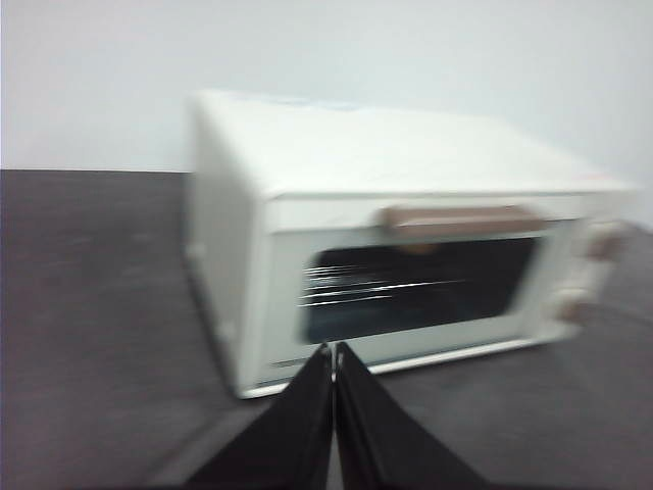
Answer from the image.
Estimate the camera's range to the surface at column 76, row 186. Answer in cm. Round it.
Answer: Roughly 63cm.
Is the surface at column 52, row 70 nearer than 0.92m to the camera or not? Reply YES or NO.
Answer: YES.
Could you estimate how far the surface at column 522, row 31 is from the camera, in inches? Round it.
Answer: Roughly 30in.
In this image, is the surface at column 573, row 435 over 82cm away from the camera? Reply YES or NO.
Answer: NO.
